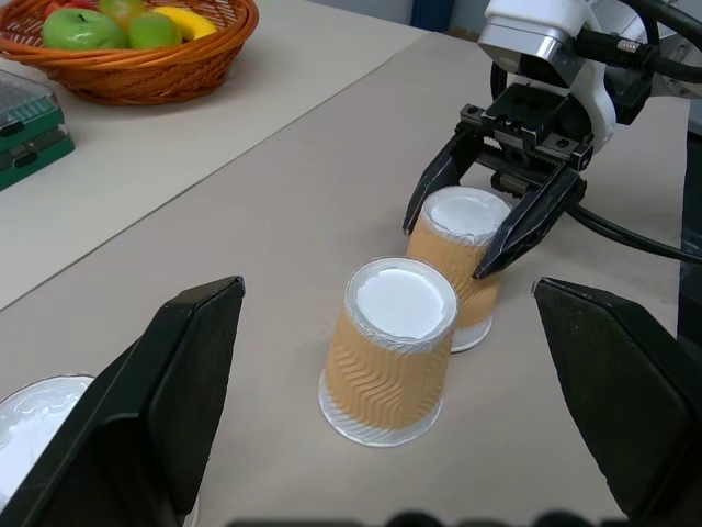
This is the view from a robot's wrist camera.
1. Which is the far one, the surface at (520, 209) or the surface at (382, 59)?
The surface at (382, 59), I'd say.
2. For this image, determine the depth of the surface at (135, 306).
Its depth is about 27cm.
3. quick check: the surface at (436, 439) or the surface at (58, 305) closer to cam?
The surface at (436, 439).
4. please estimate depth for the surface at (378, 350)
The surface at (378, 350) sits about 18cm away.
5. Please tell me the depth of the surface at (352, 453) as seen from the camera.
It's 22cm away.
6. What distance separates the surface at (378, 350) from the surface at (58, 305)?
Looks like 22cm.
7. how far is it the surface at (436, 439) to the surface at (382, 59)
About 53cm.
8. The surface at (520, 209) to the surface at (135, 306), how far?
It comes to 24cm.
